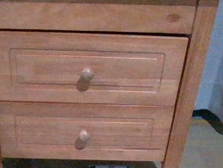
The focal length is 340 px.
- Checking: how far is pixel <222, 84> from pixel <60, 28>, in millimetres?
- The actual distance between pixel <222, 84> and pixel <60, 28> is close to 675 mm.
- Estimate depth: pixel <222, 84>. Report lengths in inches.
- From the viewpoint of this photo, pixel <222, 84> is 44.2 in away.
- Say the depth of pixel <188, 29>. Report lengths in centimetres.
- Pixel <188, 29> appears at a camera distance of 64.6 cm.
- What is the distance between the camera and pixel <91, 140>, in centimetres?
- The distance between the lens and pixel <91, 140> is 72.8 cm.
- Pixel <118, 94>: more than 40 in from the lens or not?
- No
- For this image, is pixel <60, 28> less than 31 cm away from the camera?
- No
